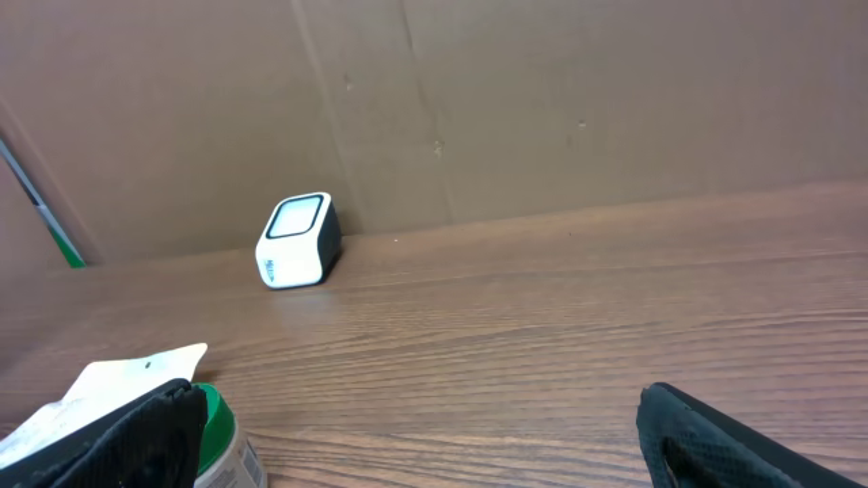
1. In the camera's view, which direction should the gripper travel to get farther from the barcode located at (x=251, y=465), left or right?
right
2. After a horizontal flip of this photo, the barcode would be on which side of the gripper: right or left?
right
